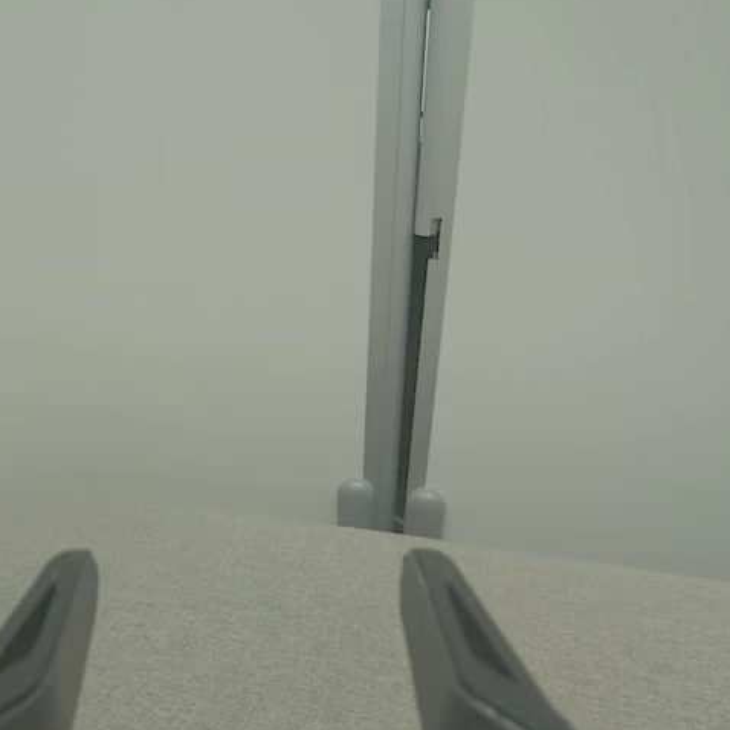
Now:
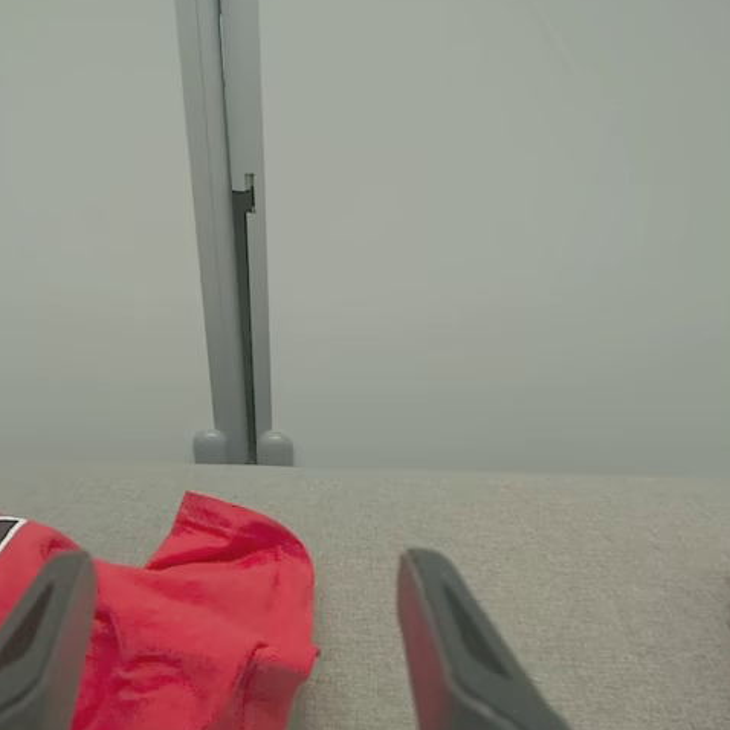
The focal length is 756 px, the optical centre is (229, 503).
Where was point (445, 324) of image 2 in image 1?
[635, 394]
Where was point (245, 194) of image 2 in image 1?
[429, 239]
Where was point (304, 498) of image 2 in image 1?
[486, 590]
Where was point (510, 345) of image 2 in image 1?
[710, 424]
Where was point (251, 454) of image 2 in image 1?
[398, 510]
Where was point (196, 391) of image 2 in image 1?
[347, 438]
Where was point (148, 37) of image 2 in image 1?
[344, 72]
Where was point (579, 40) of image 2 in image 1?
out of view
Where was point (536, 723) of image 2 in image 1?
on the gripper
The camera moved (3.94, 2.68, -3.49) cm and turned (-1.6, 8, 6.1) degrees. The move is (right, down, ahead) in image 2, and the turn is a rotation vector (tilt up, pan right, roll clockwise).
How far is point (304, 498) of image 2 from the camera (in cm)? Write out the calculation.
Match in image 1: (486, 590)
Lens distortion: small
Corrected for the turn = (486, 590) rotated by (1.6, -8, -6.1) degrees = (379, 545)
Disparity in x = 379 - 304 = 75 px
Pixels from centre = 379 - 229 = 150 px
Depth = (focal length * move right - pixels from centre * move ahead) / disparity = (756 * 3.94 - 150 * (-3.49)) / 75 = (2978.64 - (-523.5)) / 75 = 3502.14 / 75 = 46.7 cm
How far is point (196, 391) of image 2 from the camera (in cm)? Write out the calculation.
Match in image 1: (347, 438)
Lens distortion: small
Corrected for the turn = (347, 438) rotated by (1.6, -8, -6.1) degrees = (232, 411)
Disparity in x = 232 - 196 = 36 px
Pixels from centre = 232 - 229 = 3 px
Depth = (focal length * move right - pixels from centre * move ahead) / disparity = (756 * 3.94 - 3 * (-3.49)) / 36 = (2978.64 - (-10.47)) / 36 = 2989.11 / 36 = 83.0 cm
